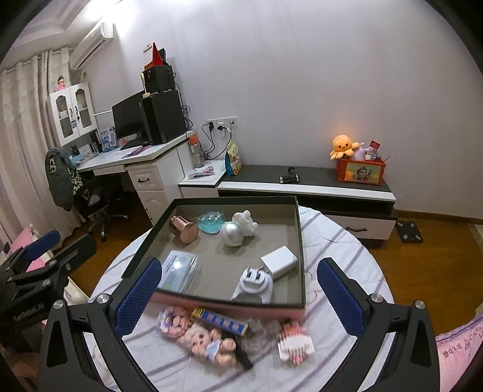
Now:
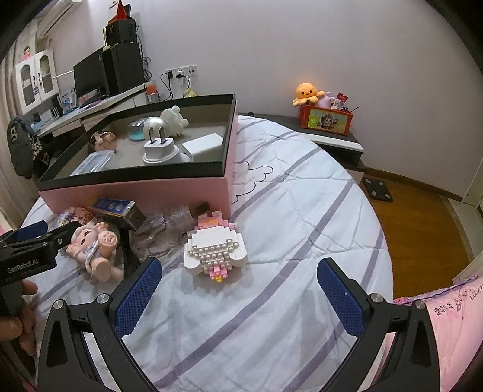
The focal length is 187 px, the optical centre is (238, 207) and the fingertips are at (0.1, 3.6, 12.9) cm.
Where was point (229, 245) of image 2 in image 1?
[305, 346]
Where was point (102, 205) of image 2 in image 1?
[214, 319]
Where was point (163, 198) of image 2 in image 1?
[260, 314]
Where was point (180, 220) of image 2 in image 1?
[272, 329]
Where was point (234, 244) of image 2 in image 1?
[308, 345]
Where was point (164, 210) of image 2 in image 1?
[256, 318]
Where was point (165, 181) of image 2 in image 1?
[262, 308]
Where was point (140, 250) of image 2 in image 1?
[243, 345]
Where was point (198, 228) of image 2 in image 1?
[285, 334]
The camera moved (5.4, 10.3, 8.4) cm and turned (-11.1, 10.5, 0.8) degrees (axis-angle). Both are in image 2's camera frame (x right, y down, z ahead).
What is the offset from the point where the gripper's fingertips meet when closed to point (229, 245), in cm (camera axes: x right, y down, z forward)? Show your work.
Same point in image 1: (305, 346)
Lens distortion: too large to triangulate
Estimated depth: about 12.1 cm
Right of the camera = (x - centre x) * depth / focal length = (229 - 238) * 12.1 / 187 = -0.6 cm
Down from the camera = (y - centre y) * depth / focal length = (245 - 207) * 12.1 / 187 = 2.5 cm
From the fingertips = (right, down, depth) - fingertips = (-0.6, 2.5, 12.1) - (0.1, 3.6, 12.9) = (-0.7, -1.1, -0.8) cm
If I closed now, would that point be between the fingertips? maybe
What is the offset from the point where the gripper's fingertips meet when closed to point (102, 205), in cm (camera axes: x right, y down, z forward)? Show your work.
Same point in image 1: (214, 319)
Lens distortion: too large to triangulate
Estimated depth: about 12.8 cm
Right of the camera: about -11.5 cm
Down from the camera: about -0.2 cm
From the fingertips = (right, down, depth) - fingertips = (-11.5, -0.2, 12.8) - (0.1, 3.6, 12.9) = (-11.6, -3.8, -0.1) cm
If I closed now, would that point be between the fingertips? no
